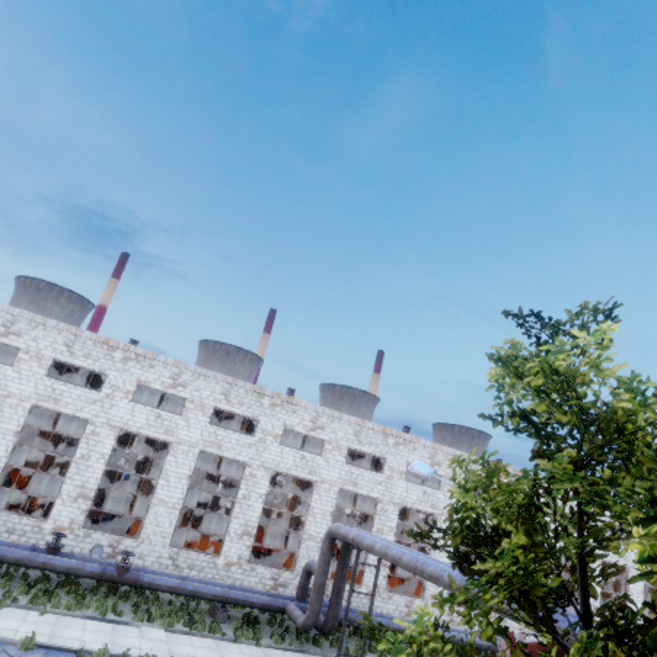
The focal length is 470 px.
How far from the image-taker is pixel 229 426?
106ft

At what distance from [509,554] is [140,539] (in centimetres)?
2406

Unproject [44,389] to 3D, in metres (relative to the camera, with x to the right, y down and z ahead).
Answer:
(-14.97, 3.24, 24.15)

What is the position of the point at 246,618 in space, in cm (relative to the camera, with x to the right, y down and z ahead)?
(-390, 1372, 2244)

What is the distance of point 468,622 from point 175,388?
23.5 m

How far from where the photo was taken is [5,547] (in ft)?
62.1

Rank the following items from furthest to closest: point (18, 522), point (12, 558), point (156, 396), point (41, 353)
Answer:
point (156, 396) > point (41, 353) > point (18, 522) > point (12, 558)

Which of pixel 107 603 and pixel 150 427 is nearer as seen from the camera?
pixel 107 603

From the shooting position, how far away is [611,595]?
43.3 meters

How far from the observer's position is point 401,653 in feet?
22.0

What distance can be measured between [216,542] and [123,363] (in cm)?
1240

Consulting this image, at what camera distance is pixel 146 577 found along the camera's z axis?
20.5 m

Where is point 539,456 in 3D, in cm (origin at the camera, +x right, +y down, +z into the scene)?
(290, 177, 660)

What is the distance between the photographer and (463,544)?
6246mm

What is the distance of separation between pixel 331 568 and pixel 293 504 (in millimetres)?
14887

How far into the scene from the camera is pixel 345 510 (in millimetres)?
68729

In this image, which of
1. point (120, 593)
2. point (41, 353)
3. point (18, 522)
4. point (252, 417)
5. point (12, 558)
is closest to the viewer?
point (12, 558)

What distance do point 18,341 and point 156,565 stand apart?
45.5ft

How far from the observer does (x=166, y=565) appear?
2482cm

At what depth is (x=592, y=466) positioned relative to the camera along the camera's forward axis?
5.89m

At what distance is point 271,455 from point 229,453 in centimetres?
256

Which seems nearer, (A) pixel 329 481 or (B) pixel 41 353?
(B) pixel 41 353

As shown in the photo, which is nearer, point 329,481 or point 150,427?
point 150,427
